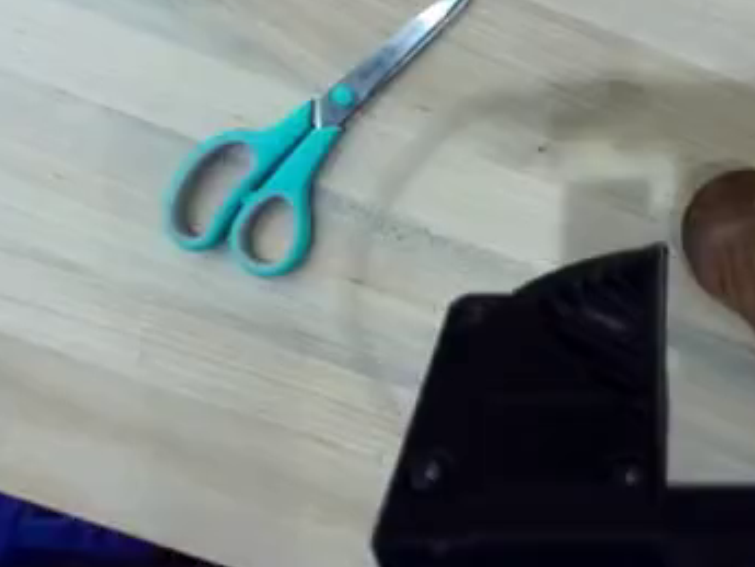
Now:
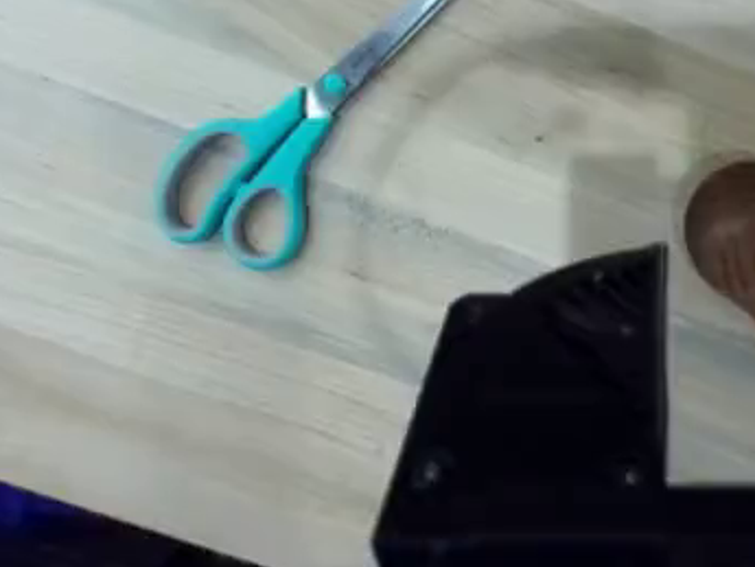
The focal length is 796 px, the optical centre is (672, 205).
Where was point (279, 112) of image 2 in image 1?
[288, 123]
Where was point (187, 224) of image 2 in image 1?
[194, 232]
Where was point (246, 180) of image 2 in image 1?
[254, 189]
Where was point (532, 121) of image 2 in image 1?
[533, 132]
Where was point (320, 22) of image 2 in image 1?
[329, 37]
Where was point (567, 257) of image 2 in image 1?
[566, 259]
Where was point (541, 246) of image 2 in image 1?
[539, 252]
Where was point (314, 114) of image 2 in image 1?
[322, 125]
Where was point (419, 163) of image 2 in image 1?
[422, 172]
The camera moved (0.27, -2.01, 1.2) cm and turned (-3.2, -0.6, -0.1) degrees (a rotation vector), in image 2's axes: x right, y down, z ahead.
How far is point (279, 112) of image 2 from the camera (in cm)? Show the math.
Match in image 1: (288, 123)
Lens distortion: small
Corrected for the turn = (288, 123) rotated by (3.2, 0.6, 0.1) degrees = (296, 78)
Disparity in y = 78 - 112 = -34 px
Pixels from centre = 78 - 205 = -127 px
Depth = (focal length × move down - pixels from centre × move ahead) / disparity = (796 × (-2.01) - (-127) × 1.2) / (-34) = (-1599.96 - (-152.4)) / (-34) = -1447.56 / (-34) = 42.6 cm
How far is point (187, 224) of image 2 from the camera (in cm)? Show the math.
Match in image 1: (194, 232)
Lens distortion: small
Corrected for the turn = (194, 232) rotated by (3.2, 0.6, 0.1) degrees = (205, 187)
Disparity in y = 187 - 224 = -37 px
Pixels from centre = 187 - 205 = -18 px
Depth = (focal length × move down - pixels from centre × move ahead) / disparity = (796 × (-2.01) - (-18) × 1.2) / (-37) = (-1599.96 - (-21.6)) / (-37) = -1578.36 / (-37) = 42.7 cm
